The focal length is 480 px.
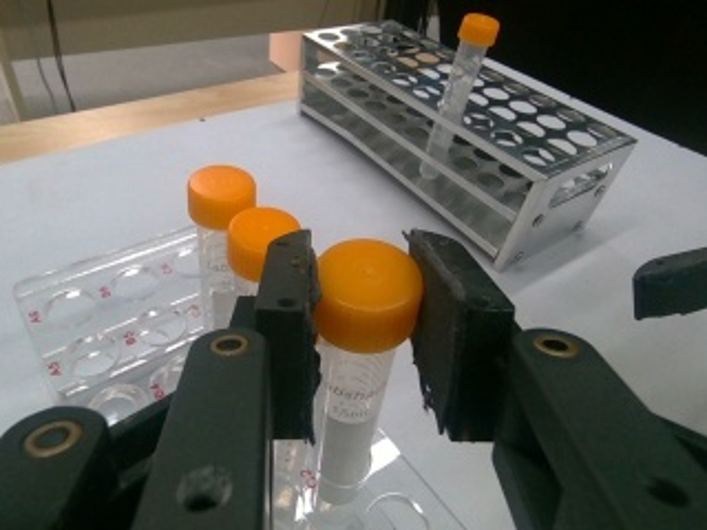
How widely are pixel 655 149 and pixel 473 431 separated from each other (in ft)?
1.668

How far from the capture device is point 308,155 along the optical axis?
0.396 meters

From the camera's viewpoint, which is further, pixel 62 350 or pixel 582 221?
pixel 582 221

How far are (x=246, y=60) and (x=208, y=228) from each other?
2.473 m

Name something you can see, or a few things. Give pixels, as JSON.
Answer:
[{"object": "clear plastic rack", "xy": [109, 325]}]

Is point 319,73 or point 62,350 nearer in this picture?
point 62,350

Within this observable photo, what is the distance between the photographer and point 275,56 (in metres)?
2.358

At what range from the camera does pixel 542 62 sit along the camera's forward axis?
1.261 meters

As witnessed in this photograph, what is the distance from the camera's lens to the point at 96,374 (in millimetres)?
144

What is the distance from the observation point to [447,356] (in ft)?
0.272

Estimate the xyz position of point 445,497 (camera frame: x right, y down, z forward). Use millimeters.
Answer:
(39, 99, 208)

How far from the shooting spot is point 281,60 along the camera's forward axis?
2.315 meters

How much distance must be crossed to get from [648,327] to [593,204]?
0.094 meters

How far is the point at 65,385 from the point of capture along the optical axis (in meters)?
0.141

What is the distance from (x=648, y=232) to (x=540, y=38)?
41.46 inches

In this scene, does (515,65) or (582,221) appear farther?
(515,65)

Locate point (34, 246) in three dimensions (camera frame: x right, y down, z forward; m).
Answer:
(-0.194, -0.011, 0.274)

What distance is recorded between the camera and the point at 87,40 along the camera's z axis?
133.7 cm
